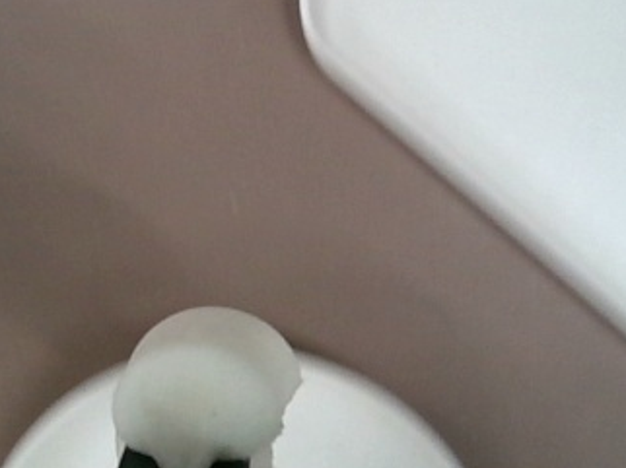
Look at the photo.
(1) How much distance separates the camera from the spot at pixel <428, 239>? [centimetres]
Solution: About 28.3 cm.
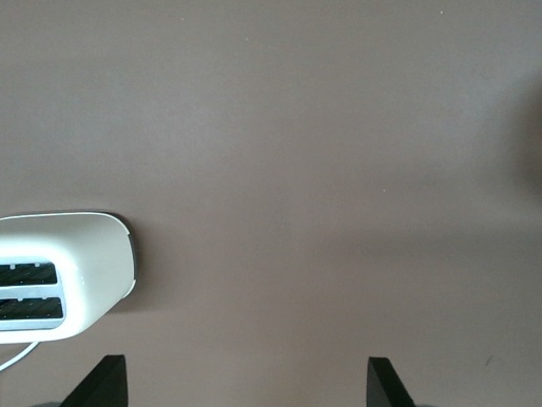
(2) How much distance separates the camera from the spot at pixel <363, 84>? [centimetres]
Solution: About 56.1 cm.
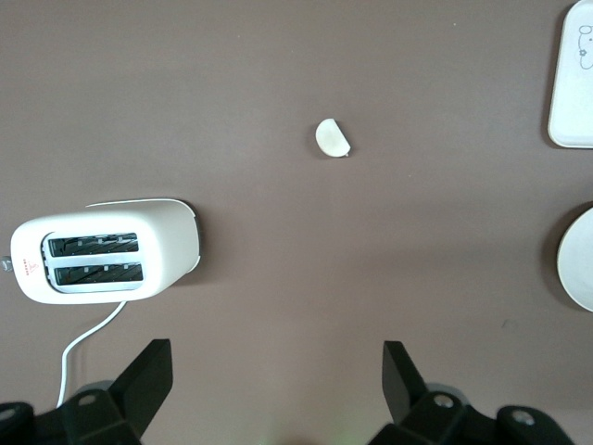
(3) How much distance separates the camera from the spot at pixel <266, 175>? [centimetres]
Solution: About 61.2 cm.
